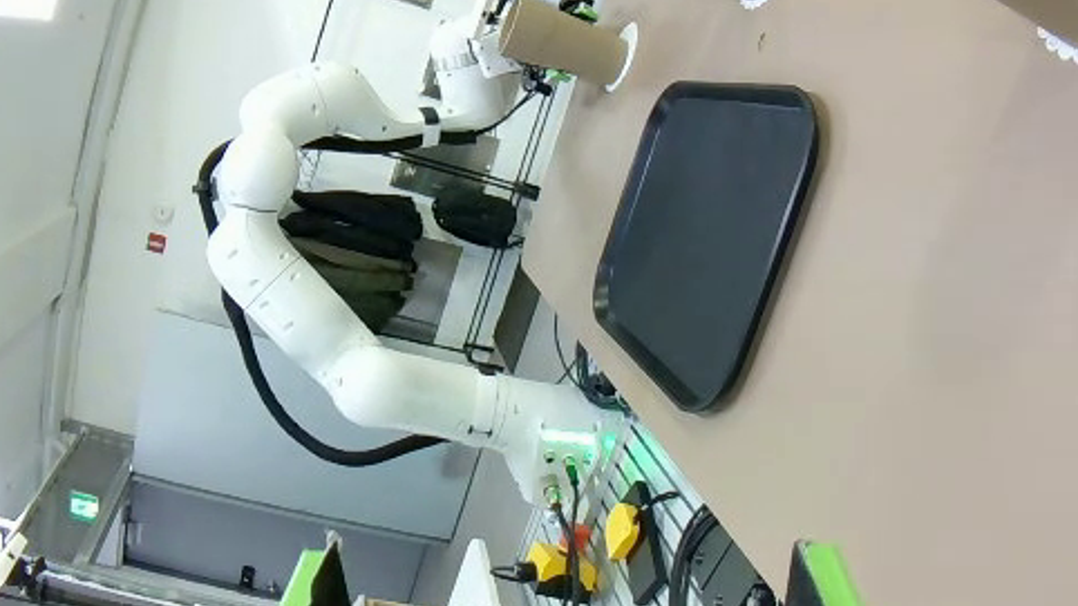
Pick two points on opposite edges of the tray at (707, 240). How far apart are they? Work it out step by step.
Physical size ≈ 26.5 cm
Edge pixels: (654, 381), (753, 84)
Size in the image = sqrt((753 - 654)^2 + (381 - 84)^2) = 313 px
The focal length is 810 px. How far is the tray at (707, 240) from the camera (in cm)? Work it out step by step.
Depth = focal length * physical size / size in the image = 810 * 26.5 / 313 = 68.6 cm
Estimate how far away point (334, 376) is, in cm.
103.3
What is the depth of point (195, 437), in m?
4.337
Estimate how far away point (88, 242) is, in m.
3.896
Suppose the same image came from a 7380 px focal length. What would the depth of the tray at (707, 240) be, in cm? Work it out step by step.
Depth = focal length * physical size / size in the image = 7380 * 26.5 / 313 = 624.8 cm
